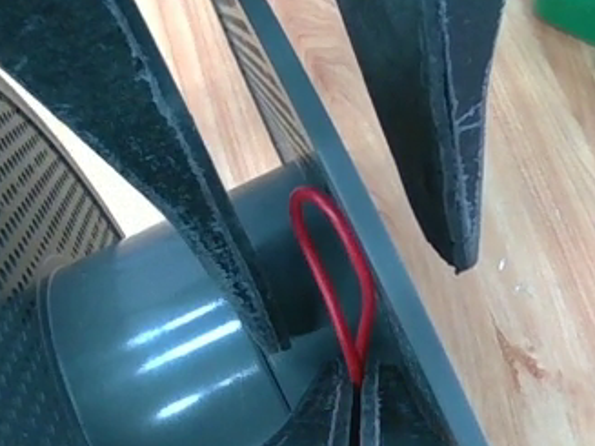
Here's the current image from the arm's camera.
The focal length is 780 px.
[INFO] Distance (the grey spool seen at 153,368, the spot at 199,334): 0.011 m
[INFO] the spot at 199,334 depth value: 0.154 m
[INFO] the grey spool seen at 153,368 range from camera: 0.151 m
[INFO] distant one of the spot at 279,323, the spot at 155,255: The spot at 155,255
